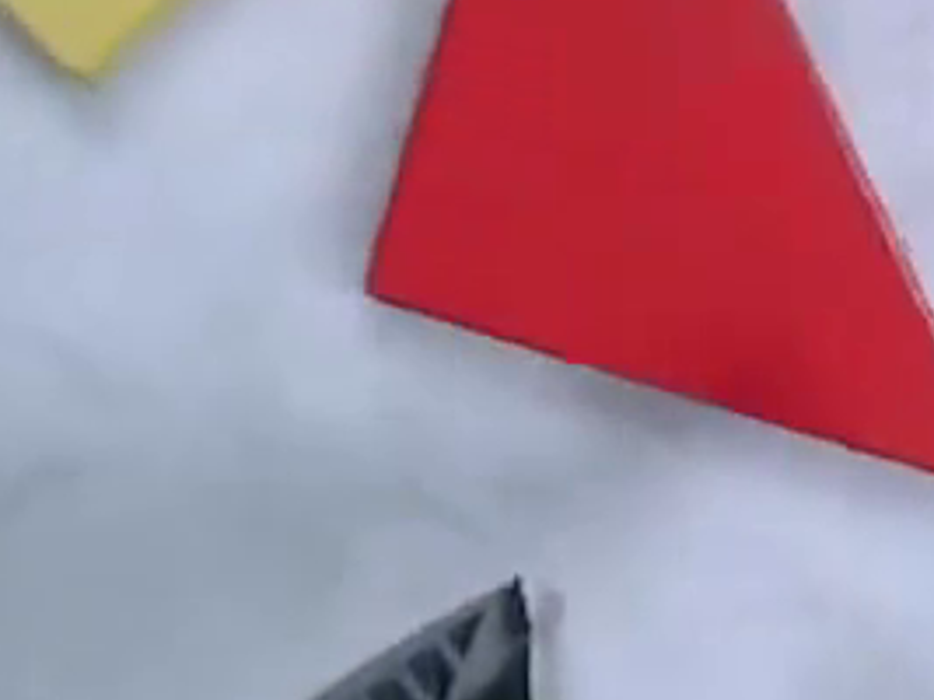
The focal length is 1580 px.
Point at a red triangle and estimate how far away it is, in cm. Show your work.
Pixel: (634, 197)
Endpoints: (383, 232), (800, 36)
Apparent span = √((800 − 383)² + (232 − 36)²) = 461 px
Actual span ≈ 4.4 cm
Distance from the camera = focal length × actual span / apparent span = 1580 × 4.4 / 461 = 15.1 cm
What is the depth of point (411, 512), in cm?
17.1
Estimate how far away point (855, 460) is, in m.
0.168
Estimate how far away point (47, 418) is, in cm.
16.9
